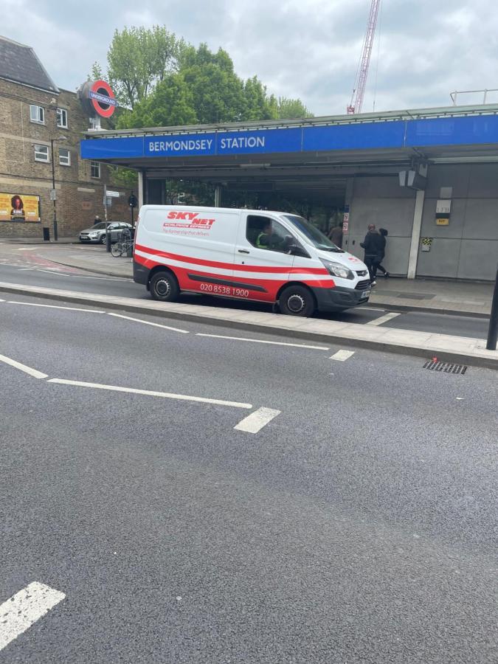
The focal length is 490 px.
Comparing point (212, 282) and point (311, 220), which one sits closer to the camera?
point (212, 282)

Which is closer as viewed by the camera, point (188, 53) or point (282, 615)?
point (282, 615)

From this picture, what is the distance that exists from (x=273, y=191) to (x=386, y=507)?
2513cm

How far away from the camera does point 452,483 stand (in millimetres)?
3674

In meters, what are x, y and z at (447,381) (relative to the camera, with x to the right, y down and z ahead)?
(2.54, 0.63, 6.29)

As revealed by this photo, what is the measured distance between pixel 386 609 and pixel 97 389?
3880 mm

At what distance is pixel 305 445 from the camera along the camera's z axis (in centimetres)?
423

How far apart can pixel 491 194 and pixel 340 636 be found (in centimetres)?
1730

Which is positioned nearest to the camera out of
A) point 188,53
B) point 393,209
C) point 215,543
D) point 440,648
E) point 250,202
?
point 440,648

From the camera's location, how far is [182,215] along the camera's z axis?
36.0 ft

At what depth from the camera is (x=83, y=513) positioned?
314 cm

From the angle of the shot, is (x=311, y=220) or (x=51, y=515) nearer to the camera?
(x=51, y=515)

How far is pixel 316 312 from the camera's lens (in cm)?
1095

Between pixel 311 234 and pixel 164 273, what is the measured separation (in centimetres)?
354

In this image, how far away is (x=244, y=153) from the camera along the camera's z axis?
15867 millimetres

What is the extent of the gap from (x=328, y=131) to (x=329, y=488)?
13.0 metres

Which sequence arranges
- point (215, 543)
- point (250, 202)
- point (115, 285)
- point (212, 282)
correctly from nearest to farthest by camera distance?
1. point (215, 543)
2. point (212, 282)
3. point (115, 285)
4. point (250, 202)

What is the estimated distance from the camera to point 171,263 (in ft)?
36.5

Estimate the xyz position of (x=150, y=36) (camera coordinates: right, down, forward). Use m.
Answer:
(-8.54, -25.70, 42.78)

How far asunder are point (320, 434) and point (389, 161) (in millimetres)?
14607

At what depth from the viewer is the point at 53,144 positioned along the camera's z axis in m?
39.2

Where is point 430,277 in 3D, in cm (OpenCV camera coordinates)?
(656, -199, 1777)

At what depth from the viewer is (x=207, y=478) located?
3.63 meters
